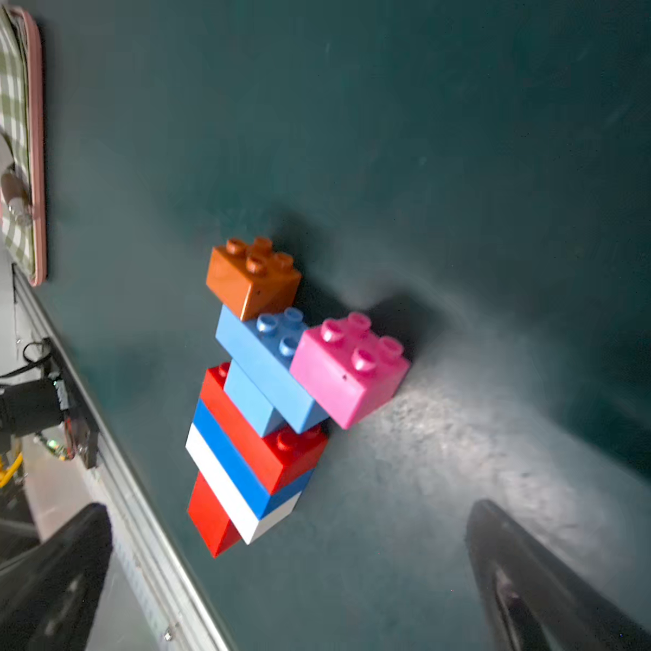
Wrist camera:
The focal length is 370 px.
Does the orange square brick at (251, 276) measure less than 20 millimeters from side to side?
(A) Yes
(B) No
B
Who's closer to the camera, the orange square brick at (251, 276) or the pink studded plastic brick at (349, 367)?
(A) the pink studded plastic brick
(B) the orange square brick
A
